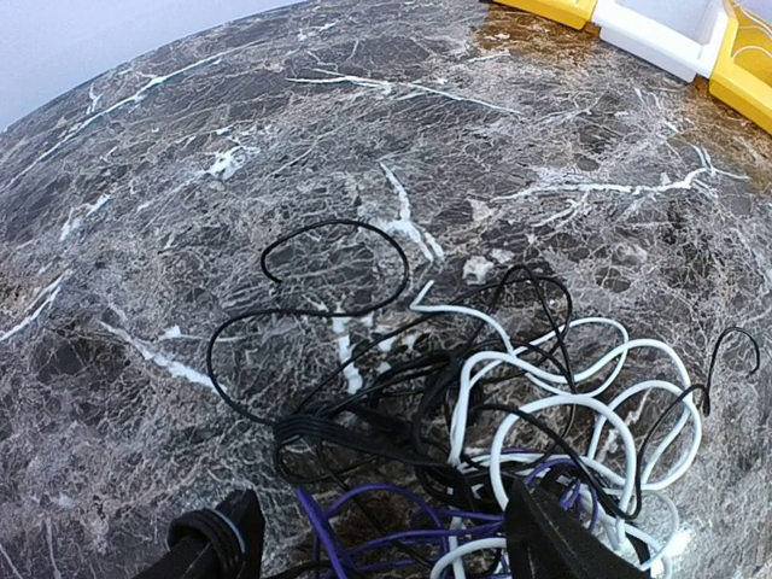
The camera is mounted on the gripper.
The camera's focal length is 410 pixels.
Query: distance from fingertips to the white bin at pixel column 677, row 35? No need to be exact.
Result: Around 42cm.
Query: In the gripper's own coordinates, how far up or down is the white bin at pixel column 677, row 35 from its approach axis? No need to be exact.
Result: Up 19cm.
